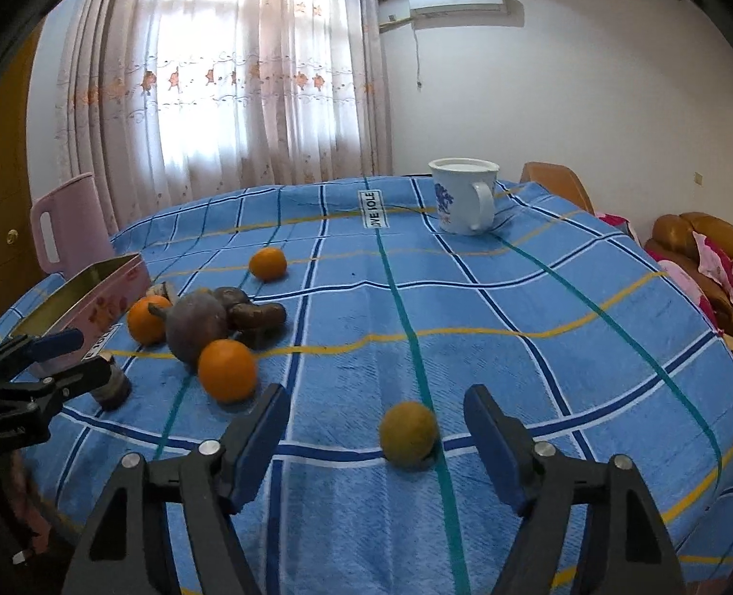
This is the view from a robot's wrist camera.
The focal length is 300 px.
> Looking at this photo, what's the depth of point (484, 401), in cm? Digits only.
9.1
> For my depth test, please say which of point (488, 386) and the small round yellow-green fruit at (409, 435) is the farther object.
point (488, 386)
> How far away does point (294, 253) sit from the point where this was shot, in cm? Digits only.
35.0
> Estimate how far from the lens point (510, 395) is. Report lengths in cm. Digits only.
14.2
